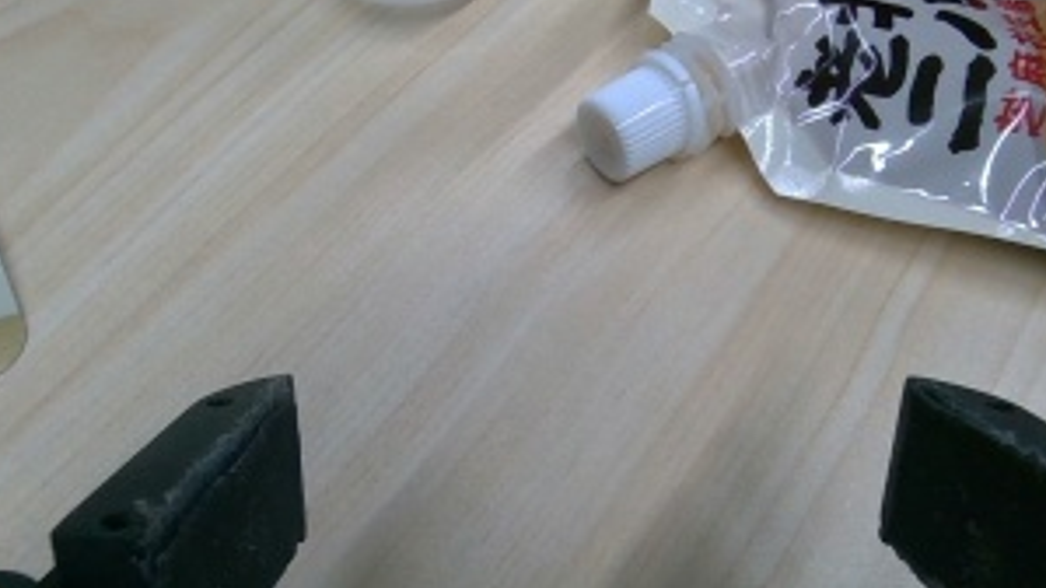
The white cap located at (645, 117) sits 14.1 cm from the camera.
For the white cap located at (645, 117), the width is 2.3 cm.
